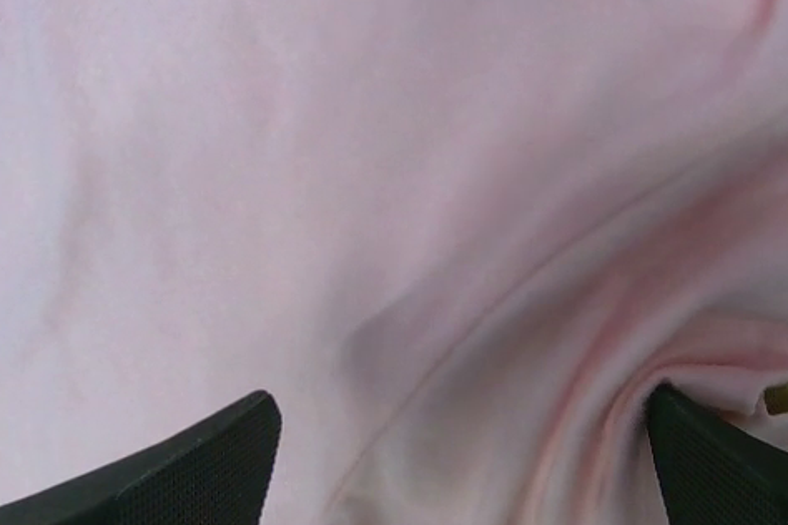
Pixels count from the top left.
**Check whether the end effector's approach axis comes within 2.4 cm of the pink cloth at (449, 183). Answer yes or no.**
no

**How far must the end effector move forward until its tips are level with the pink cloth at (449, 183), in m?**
0.036 m

